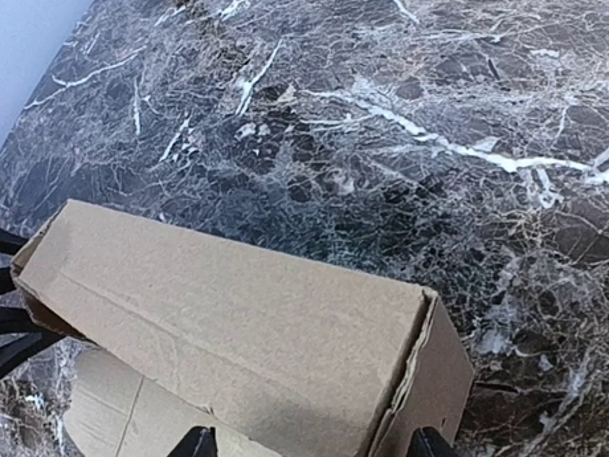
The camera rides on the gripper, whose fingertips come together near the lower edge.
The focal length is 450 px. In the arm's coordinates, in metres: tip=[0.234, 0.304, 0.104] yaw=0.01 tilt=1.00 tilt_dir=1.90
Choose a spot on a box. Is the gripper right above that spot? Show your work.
Box: at (319, 360)
Going straight down, the gripper lands at: (315, 450)
Error right in the image ~ -0.001 m
Error up in the image ~ 0.022 m
Image right, in the arm's axes = (cos(yaw), sin(yaw)) = (cos(0.01), sin(0.01)) = (1.000, 0.010)
Image up, in the arm's axes = (-sin(yaw), cos(yaw)) = (-0.010, 1.000)
Move = error right * image right + error up * image up = -0.001 * (1.000, 0.010) + 0.022 * (-0.010, 1.000) = (-0.001, 0.022) m
New position = tip + move = (0.234, 0.304) + (-0.001, 0.022) = (0.233, 0.326) m
Length of the move = sqrt((-0.001)**2 + 0.022**2) = 0.022 m
Lined up (within 0.02 m)? 0.022 >= 0.02, so no
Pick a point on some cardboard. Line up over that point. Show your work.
Cardboard: at (126, 423)
Going straight down, the gripper lands at: (315, 450)
Error right in the image ~ -0.172 m
Error up in the image ~ 0.005 m
Image right, in the arm's axes = (cos(yaw), sin(yaw)) = (cos(0.01), sin(0.01)) = (1.000, 0.010)
Image up, in the arm's axes = (-sin(yaw), cos(yaw)) = (-0.010, 1.000)
Move = error right * image right + error up * image up = -0.172 * (1.000, 0.010) + 0.005 * (-0.010, 1.000) = (-0.172, 0.003) m
New position = tip + move = (0.234, 0.304) + (-0.172, 0.003) = (0.062, 0.307) m
Length of the move = sqrt((-0.172)**2 + 0.003**2) = 0.172 m
Lined up to begin with (within 0.02 m)? 0.172 >= 0.02, so no
